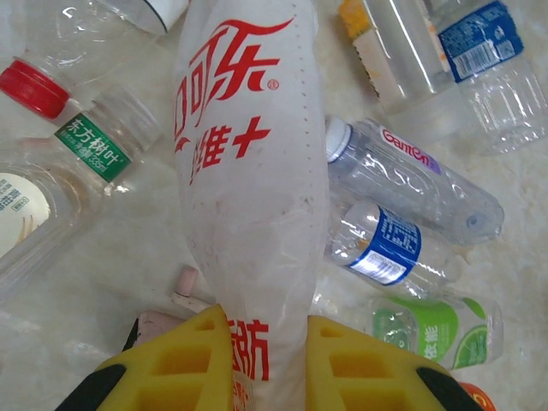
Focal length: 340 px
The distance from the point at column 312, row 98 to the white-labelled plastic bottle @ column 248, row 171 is 1 inch.
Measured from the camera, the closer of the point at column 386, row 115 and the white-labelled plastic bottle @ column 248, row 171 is the white-labelled plastic bottle @ column 248, row 171.
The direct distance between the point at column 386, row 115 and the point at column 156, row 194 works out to 8 inches.
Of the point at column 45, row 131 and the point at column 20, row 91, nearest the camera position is the point at column 20, row 91.
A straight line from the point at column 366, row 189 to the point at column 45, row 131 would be 9 inches long.
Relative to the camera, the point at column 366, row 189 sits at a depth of 10 inches.
